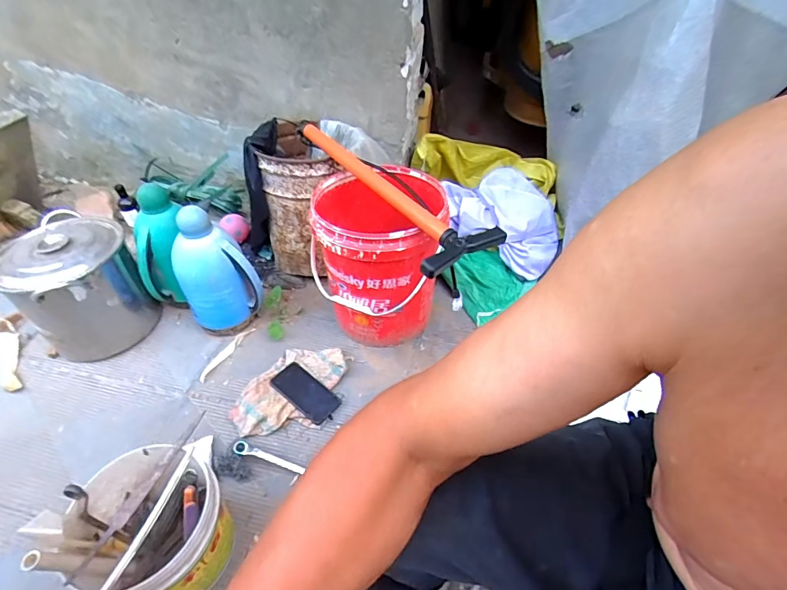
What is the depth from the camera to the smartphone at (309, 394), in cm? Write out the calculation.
Edge pixels: (278, 373), (332, 417)
Real size across the view ≈ 15.5 cm
Size in pixels = sqrt((332 - 278)^2 + (417 - 373)^2) = 70 px
Focal length ≈ 420 px
Distance = focal length * real size / size in pixels = 420 * 15.5 / 70 = 93.0 cm
